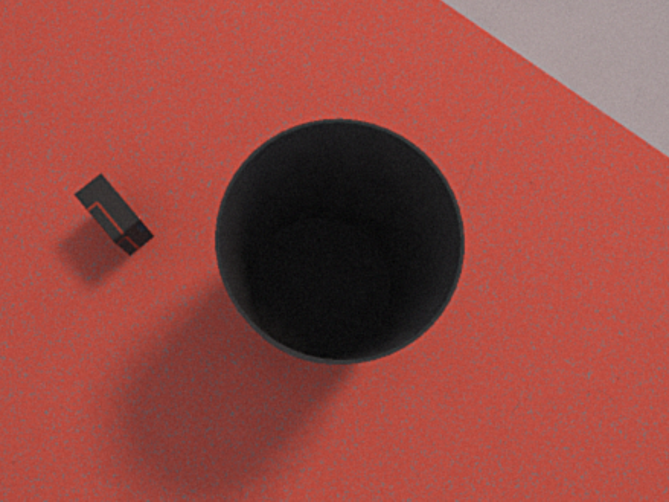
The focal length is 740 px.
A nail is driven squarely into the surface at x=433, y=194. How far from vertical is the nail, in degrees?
89
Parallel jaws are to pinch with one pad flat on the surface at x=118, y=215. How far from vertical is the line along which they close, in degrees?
0
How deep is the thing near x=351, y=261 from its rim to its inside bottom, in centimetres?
16.0
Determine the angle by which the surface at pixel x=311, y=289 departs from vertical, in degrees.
90
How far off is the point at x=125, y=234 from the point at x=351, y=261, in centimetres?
14.3
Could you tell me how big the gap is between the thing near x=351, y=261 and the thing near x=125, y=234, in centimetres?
6.3
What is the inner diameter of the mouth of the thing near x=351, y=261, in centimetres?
10.3
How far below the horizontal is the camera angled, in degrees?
79
